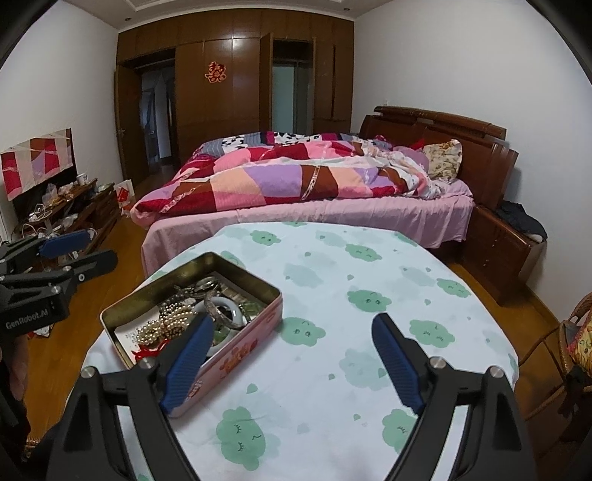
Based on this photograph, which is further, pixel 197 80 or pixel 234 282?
pixel 197 80

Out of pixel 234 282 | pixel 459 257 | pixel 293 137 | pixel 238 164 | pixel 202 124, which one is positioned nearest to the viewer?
pixel 234 282

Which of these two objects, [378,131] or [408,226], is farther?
[378,131]

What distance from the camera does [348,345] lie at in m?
0.256

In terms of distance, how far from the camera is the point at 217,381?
0.655ft

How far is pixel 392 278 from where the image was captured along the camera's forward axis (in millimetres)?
358

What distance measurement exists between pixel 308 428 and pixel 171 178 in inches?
152.21

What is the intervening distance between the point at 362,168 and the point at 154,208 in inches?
42.33

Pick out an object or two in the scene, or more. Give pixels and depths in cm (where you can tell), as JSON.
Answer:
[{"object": "rumpled patchwork quilt", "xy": [283, 178], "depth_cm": 98.9}, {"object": "cluttered low cabinet", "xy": [71, 212]}, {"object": "floral pillow", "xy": [443, 161], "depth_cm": 137.8}, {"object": "bed", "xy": [335, 219]}, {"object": "dark wooden headboard", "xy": [483, 148]}, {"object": "red paper ornament", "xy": [216, 72], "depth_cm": 241.5}]

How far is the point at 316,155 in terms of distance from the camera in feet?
4.170

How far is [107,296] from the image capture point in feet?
3.426

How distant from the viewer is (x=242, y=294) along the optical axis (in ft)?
1.054

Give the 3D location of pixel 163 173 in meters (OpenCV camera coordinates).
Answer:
(-2.373, -1.244, 3.549)

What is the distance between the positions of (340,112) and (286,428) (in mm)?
3775

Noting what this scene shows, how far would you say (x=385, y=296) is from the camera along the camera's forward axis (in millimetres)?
324

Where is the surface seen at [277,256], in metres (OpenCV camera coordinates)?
(-0.033, 0.029, 0.407)

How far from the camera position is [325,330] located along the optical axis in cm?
27.6

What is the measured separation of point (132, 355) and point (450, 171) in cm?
184.5
